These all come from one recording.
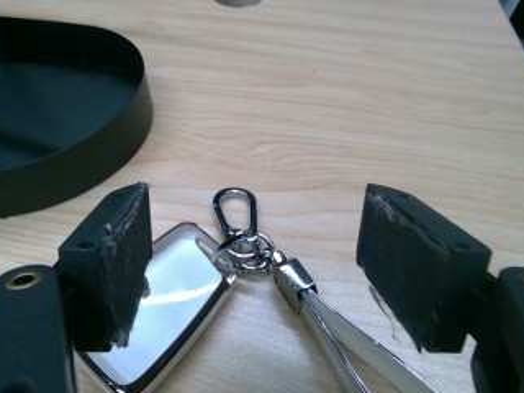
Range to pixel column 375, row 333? 140mm.
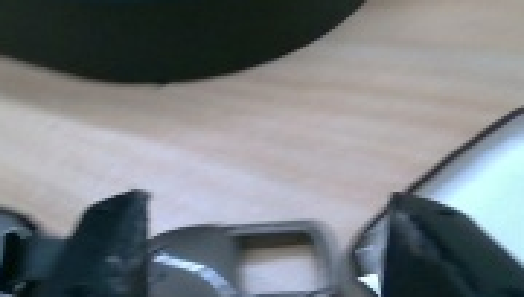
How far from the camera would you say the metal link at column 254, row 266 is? That's 145mm.
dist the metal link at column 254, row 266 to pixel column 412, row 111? My estimate is 62mm.
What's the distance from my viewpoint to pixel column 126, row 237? That's 85mm.
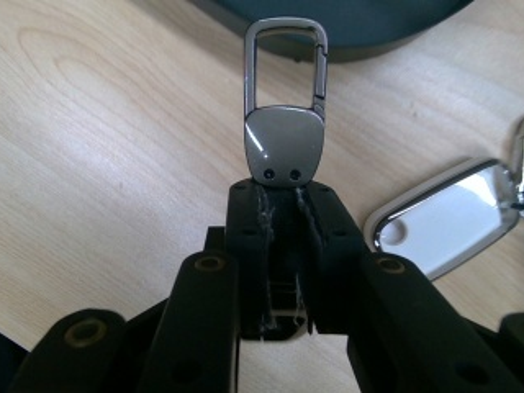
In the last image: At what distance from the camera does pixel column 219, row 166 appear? It's about 170mm away.
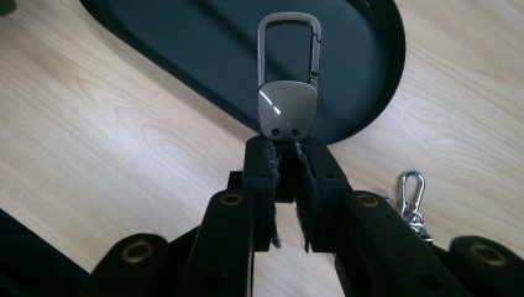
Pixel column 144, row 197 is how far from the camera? Looks like 245mm.
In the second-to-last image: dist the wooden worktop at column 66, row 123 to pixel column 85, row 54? My estimate is 34mm.
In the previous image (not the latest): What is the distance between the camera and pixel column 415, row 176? Looks like 171mm.
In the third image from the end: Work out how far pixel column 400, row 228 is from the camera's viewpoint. The depth is 93mm.
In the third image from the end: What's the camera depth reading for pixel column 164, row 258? I'd estimate 138mm.
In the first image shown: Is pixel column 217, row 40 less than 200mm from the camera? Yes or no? no
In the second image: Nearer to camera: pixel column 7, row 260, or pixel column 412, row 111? Pixel column 7, row 260 is nearer the lens.
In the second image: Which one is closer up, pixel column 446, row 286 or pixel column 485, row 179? Pixel column 446, row 286 is in front.
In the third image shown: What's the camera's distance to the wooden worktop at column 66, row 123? I'd estimate 168mm.
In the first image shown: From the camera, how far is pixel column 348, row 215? Close to 179mm.
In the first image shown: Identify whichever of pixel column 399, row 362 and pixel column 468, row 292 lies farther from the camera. Probably pixel column 399, row 362.
